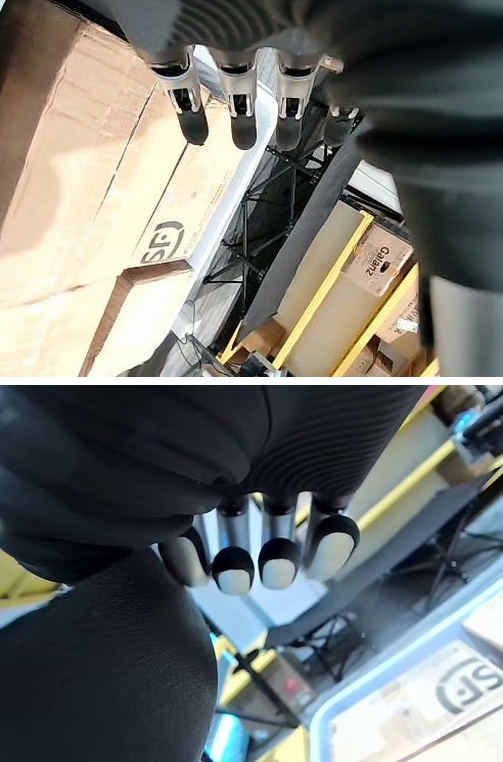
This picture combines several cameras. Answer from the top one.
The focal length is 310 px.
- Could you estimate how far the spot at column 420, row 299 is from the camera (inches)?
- approx. 2.7in
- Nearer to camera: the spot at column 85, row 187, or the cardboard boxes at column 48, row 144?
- the cardboard boxes at column 48, row 144
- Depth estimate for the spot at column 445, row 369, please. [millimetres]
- approx. 66mm
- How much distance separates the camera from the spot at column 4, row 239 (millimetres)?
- approx. 263mm
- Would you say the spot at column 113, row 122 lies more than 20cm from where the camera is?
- yes
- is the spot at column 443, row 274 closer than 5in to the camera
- yes
